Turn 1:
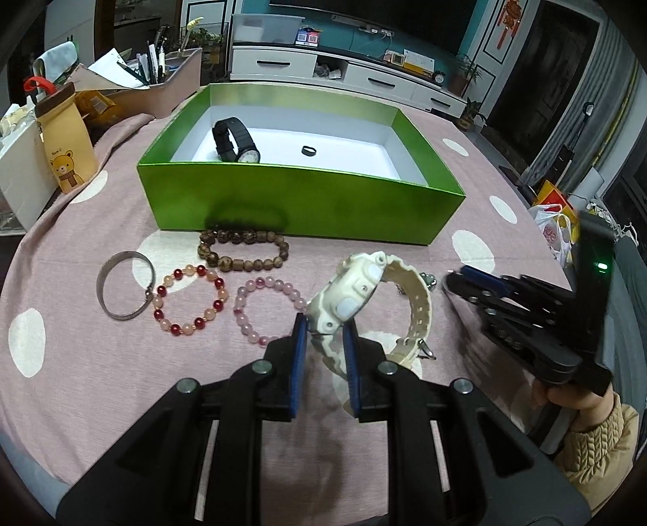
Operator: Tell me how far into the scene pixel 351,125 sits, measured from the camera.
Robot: 33.2 centimetres.
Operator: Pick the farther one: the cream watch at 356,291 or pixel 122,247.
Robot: Pixel 122,247.
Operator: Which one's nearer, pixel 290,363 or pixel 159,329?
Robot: Pixel 290,363.
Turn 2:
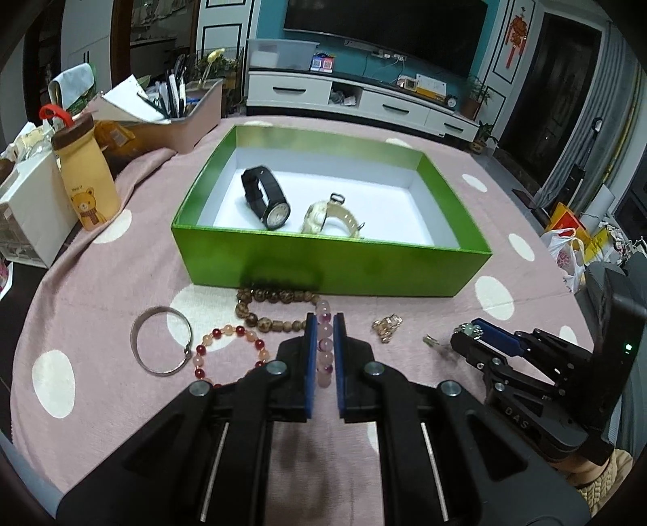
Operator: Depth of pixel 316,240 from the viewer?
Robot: 17.1 centimetres.
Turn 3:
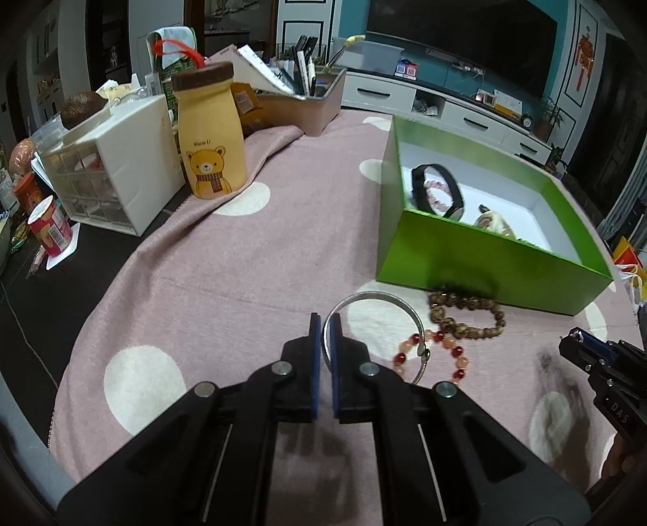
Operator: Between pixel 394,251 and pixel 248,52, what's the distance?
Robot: 43.7 centimetres.
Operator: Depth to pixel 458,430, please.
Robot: 4.6 centimetres.
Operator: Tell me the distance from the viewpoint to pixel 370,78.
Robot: 138.4 centimetres.
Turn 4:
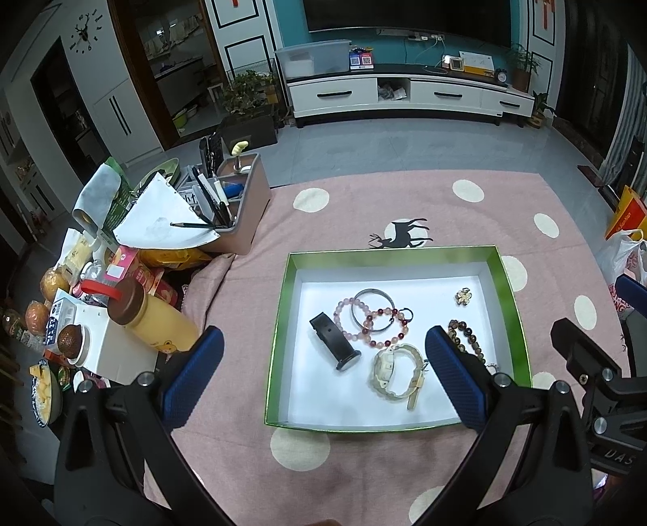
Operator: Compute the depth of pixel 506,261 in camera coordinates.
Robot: 33.2 centimetres.
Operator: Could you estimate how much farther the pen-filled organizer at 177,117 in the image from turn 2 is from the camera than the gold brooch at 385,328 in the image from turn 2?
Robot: 12.4 centimetres.
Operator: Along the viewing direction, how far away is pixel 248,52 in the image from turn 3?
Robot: 32.1 centimetres.
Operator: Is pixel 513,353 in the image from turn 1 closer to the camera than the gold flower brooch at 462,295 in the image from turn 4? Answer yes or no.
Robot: Yes.
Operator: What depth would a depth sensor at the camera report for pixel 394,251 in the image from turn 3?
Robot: 16.6 centimetres.
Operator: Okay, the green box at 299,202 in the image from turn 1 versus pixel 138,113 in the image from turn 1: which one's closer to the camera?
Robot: The green box at 299,202 in the image from turn 1.
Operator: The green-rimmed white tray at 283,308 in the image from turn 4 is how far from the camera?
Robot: 27.9 centimetres.
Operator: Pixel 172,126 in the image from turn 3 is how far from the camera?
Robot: 21.6 centimetres.
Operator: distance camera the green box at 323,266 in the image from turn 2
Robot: 19.4 centimetres.
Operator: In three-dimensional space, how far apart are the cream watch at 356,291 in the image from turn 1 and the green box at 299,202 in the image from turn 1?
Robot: 10.9 centimetres.
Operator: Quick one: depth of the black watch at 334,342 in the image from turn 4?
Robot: 25.8 centimetres.
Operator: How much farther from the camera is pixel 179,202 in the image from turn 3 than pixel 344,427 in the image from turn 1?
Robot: 10.5 centimetres.
